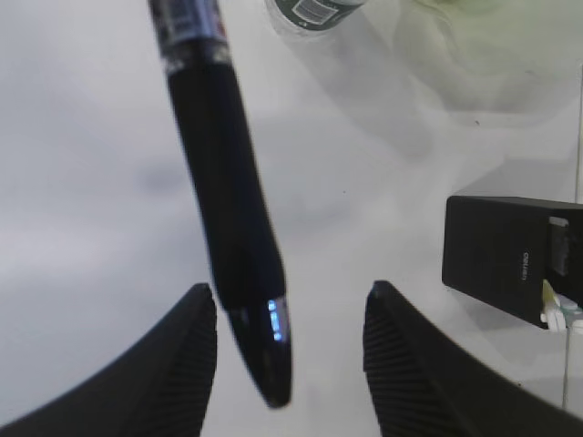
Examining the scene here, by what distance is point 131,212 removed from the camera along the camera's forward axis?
30.4cm

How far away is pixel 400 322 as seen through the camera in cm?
9.3

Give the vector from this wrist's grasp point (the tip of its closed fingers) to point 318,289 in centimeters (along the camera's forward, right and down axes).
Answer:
(22.3, 2.0, 4.2)

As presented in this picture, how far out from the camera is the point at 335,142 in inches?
13.40

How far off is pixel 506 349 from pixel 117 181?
0.351 metres

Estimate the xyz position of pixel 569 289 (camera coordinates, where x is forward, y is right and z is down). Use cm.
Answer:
(32.1, 19.6, 6.3)

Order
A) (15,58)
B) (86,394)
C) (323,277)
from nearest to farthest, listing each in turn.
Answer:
(86,394)
(15,58)
(323,277)

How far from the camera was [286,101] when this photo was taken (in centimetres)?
32.8

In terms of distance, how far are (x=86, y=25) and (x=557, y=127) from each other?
0.382 meters

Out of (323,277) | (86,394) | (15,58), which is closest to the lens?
(86,394)

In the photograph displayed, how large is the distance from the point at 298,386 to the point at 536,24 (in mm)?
348

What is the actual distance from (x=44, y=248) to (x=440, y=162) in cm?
29.7

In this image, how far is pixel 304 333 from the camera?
344 mm

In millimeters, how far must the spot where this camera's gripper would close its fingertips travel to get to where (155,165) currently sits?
213

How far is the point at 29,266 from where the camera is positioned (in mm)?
290

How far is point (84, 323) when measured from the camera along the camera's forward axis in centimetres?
30.1

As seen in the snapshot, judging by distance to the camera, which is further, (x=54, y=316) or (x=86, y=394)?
(x=54, y=316)

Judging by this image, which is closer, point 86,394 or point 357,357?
point 86,394

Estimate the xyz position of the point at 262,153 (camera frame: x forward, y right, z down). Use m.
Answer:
(0.326, -0.023, -0.035)

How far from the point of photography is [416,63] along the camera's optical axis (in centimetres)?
35.4

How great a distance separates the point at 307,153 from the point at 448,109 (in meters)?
0.126

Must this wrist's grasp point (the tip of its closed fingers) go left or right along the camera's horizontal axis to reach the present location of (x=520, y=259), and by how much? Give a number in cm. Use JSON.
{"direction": "right", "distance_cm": 14.8}

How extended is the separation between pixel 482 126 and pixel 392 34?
109 mm

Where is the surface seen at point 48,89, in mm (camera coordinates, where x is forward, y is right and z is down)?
(286, -156, -71)

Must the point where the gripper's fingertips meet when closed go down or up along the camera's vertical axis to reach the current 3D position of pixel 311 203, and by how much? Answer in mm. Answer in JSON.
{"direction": "up", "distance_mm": 24}

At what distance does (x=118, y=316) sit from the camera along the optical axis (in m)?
0.306
